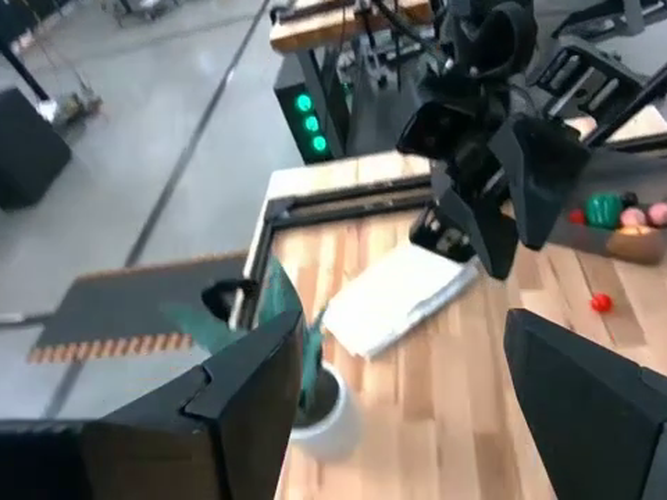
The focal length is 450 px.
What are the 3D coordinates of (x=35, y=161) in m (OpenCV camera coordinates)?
(-2.160, -0.642, 3.452)

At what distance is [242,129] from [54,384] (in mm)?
1915

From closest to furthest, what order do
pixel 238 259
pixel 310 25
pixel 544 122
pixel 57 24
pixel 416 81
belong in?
pixel 544 122 → pixel 416 81 → pixel 310 25 → pixel 238 259 → pixel 57 24

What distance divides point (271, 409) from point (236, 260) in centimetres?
220.8

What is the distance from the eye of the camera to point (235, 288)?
755 mm

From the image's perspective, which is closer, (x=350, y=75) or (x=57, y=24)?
(x=350, y=75)

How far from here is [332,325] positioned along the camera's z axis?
2.180 ft

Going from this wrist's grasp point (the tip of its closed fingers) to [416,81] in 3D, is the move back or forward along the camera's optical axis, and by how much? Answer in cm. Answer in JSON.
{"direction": "forward", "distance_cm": 19.0}

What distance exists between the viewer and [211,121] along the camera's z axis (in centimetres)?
344.9

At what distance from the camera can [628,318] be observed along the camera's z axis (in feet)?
1.77

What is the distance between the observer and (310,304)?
72.4 centimetres

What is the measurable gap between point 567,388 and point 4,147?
395.3cm

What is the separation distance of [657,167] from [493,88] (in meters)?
0.48

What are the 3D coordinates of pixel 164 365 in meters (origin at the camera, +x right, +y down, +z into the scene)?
(-0.696, 0.482, 1.924)

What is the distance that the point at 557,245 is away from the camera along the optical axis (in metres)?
0.65

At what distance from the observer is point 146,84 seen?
4418 millimetres

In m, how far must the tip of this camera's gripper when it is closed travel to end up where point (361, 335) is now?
0.53

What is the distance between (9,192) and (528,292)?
375.2cm

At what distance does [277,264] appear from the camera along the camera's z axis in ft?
1.64

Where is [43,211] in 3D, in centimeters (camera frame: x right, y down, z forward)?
(-198.9, -26.3, 326.4)

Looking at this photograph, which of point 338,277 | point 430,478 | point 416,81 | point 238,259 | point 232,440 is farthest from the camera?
point 238,259

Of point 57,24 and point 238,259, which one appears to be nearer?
point 238,259

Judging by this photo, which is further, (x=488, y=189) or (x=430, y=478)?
(x=430, y=478)

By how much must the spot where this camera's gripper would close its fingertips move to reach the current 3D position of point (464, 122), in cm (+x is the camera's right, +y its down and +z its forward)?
(7.1, -10.7, 19.5)

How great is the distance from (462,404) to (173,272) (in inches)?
80.42

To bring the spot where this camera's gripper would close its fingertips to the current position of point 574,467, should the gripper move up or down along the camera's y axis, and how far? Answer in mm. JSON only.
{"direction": "down", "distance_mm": 18}

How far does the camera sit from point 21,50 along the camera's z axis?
521.4cm
